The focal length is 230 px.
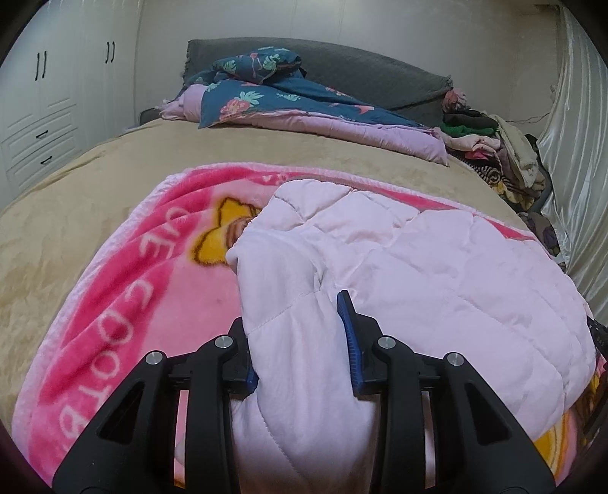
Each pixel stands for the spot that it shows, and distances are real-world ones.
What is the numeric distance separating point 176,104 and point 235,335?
148.6 centimetres

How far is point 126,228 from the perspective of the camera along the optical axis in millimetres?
279

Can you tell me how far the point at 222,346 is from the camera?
0.075 metres

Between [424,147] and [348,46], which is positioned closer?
[424,147]

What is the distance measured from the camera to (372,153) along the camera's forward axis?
2.809 feet

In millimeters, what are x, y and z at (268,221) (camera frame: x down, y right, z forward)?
(-19, -32, 213)

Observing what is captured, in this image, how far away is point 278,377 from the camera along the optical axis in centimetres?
7.4

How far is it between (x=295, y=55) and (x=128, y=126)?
197.0cm

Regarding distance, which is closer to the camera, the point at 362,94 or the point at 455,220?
the point at 455,220

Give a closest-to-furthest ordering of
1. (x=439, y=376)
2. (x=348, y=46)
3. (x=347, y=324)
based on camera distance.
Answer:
(x=439, y=376) → (x=347, y=324) → (x=348, y=46)

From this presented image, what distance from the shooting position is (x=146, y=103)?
166.8 cm

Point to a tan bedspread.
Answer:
(76, 213)

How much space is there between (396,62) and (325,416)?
7.063 ft

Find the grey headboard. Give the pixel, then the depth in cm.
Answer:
(361, 68), 137.9 cm

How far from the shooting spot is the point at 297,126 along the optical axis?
918mm

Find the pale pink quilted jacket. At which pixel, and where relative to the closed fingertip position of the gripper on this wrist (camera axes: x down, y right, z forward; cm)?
[418, 266], offset (-1.5, 8.9, 3.4)

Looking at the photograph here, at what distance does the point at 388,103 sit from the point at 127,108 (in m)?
2.485

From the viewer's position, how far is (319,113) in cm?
92.7

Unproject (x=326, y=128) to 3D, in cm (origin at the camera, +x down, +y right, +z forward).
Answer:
(-48.7, 10.0, 91.9)

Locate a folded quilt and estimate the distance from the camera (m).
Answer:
(289,114), 0.898 m

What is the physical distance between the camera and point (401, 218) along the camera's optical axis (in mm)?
222
